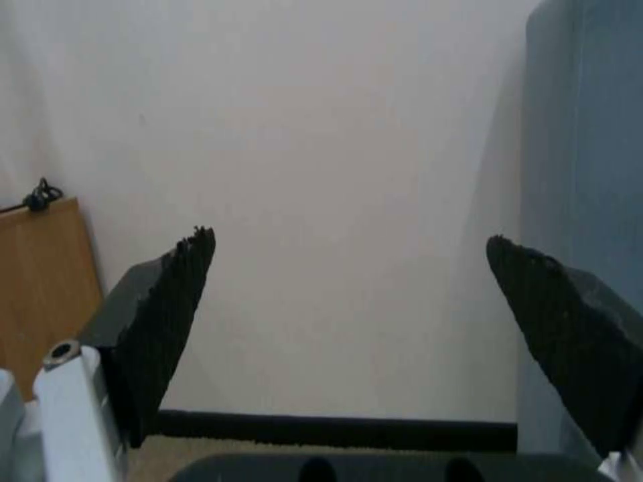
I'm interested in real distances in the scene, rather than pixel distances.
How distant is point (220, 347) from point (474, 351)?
504mm

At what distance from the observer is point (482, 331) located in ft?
1.889

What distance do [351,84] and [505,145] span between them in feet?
0.829

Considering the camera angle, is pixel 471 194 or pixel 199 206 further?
pixel 199 206

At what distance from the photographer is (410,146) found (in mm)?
537

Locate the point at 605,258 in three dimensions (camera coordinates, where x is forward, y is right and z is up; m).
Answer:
(0.353, 0.309, -0.014)

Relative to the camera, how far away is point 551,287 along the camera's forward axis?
89mm

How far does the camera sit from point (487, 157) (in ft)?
1.692

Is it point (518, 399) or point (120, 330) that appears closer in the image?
point (120, 330)

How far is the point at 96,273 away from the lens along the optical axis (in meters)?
0.706

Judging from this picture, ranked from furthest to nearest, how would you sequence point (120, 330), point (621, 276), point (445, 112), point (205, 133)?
point (205, 133), point (445, 112), point (621, 276), point (120, 330)

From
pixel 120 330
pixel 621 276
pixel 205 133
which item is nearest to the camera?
pixel 120 330

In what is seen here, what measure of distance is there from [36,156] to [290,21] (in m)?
0.602

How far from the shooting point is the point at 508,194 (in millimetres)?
521

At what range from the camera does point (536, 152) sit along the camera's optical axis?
432mm

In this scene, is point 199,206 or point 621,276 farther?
point 199,206

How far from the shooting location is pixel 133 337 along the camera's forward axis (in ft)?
0.262

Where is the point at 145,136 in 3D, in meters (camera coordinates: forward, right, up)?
(0.634, -0.347, 0.156)

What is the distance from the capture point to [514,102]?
1.612 ft

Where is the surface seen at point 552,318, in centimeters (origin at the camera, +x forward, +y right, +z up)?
(8.9, 6.3, -1.6)

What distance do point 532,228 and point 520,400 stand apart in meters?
0.242

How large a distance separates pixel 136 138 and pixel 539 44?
26.89 inches

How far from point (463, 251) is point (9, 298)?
0.773m
